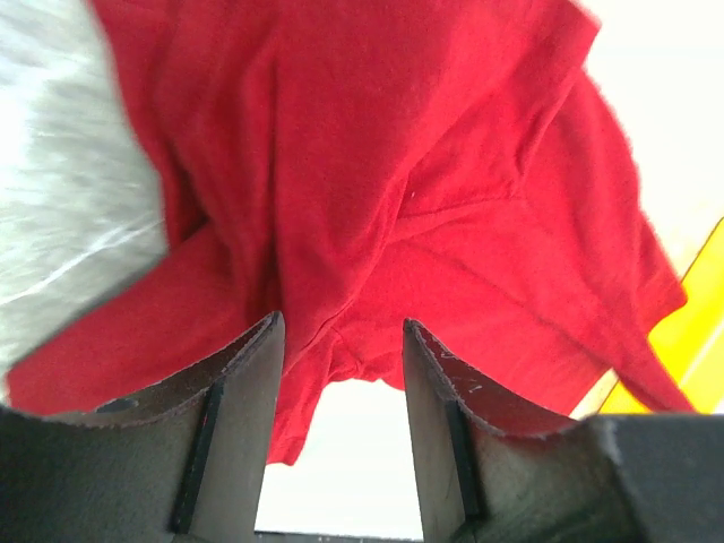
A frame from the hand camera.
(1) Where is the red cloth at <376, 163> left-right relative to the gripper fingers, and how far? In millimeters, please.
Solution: right by 12
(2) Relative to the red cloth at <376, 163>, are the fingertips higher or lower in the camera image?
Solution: lower
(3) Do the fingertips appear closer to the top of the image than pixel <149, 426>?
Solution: yes
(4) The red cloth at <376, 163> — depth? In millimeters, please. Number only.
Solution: 209
